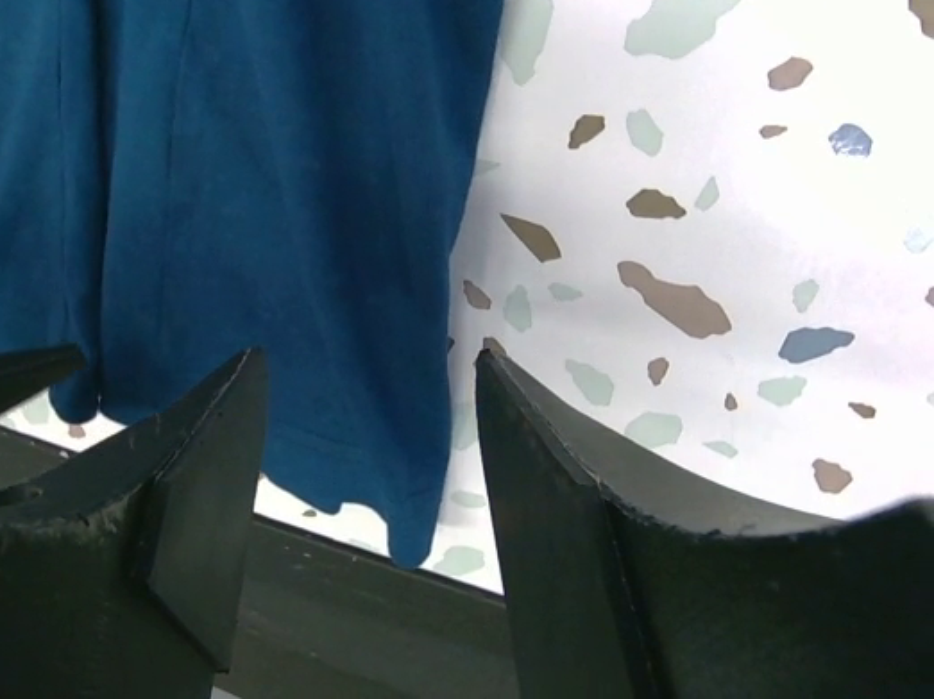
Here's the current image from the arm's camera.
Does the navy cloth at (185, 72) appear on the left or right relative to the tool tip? left
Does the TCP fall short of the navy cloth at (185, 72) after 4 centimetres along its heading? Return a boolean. true
